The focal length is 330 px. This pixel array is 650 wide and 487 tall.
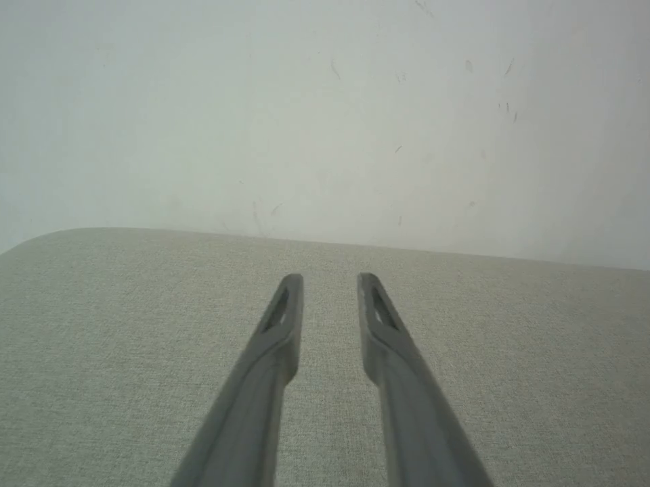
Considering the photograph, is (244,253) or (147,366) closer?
(147,366)

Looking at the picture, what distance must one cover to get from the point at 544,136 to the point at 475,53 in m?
0.18

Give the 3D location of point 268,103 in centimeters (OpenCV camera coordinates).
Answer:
(-8.9, -22.1, 53.7)

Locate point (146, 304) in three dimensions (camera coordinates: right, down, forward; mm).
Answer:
(-167, 57, 316)

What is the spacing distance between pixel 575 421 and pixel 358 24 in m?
0.54

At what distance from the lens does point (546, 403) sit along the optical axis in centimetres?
23.6

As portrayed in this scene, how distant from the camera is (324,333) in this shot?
0.952 feet

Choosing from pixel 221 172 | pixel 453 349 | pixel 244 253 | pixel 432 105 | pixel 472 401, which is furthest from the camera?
pixel 221 172

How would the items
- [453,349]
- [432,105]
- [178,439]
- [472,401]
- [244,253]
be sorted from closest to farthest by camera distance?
[178,439], [472,401], [453,349], [244,253], [432,105]

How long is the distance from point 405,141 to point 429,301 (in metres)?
0.31

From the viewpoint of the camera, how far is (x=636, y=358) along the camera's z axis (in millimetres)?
285

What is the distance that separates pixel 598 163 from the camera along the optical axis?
0.56 metres

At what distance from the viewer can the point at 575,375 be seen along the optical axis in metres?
0.26

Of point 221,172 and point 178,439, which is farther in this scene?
point 221,172

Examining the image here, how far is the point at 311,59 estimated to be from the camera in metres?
0.51

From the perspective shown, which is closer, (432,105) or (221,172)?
(432,105)

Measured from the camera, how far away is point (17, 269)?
0.38 meters

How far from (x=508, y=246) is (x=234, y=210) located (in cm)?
53.3

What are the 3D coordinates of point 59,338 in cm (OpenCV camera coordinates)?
(-21.8, 7.8, 27.3)

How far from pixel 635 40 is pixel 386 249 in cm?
50.6

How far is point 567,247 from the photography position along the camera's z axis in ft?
2.08

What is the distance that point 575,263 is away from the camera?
0.65 meters

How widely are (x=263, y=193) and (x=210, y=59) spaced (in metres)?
0.22
